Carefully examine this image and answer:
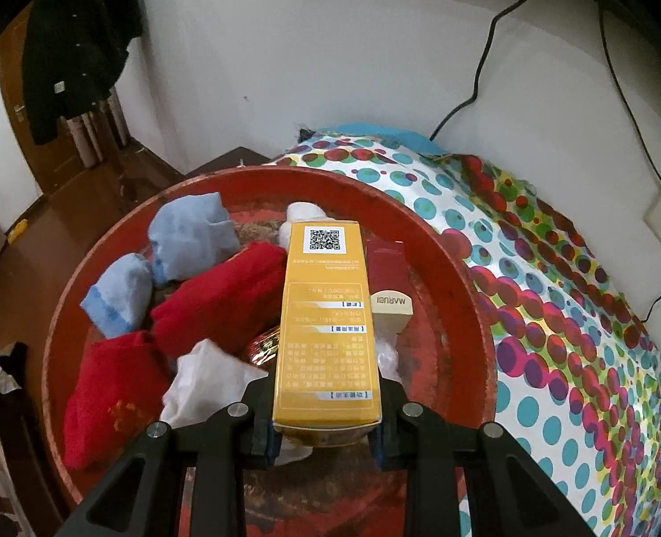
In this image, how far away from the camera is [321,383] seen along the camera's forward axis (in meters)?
0.071

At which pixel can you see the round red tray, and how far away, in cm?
(458,271), 17.5 cm

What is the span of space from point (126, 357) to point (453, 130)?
1.289ft

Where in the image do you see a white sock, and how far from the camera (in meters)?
[205, 378], 0.102 meters

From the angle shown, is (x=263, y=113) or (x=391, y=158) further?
(x=263, y=113)

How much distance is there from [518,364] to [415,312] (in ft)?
0.325

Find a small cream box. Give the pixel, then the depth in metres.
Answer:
[391,311], 0.163 metres

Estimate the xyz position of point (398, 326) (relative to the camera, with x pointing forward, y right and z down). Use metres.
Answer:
(0.172, 0.045, 0.037)

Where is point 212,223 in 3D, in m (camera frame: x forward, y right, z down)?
(0.191, -0.088, -0.035)

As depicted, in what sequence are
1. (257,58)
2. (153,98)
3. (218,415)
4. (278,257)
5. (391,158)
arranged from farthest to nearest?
(153,98), (257,58), (391,158), (278,257), (218,415)

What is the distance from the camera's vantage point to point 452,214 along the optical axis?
0.254 metres

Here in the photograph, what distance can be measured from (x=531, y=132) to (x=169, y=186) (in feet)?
4.946

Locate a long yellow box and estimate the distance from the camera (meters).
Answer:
[327, 315], 0.086 meters

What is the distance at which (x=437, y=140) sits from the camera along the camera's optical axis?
315mm

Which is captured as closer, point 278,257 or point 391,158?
point 278,257

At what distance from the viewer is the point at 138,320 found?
15.9 cm

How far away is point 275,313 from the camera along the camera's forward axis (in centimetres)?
15.9

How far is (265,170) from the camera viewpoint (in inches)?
9.41

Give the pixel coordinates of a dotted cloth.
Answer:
(591, 364)

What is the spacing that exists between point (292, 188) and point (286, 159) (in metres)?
0.070

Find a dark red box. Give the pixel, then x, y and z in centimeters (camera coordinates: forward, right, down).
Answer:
(387, 266), at (18.3, 3.9, -0.1)

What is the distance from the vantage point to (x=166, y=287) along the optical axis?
0.641 feet

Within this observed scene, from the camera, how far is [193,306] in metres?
0.128
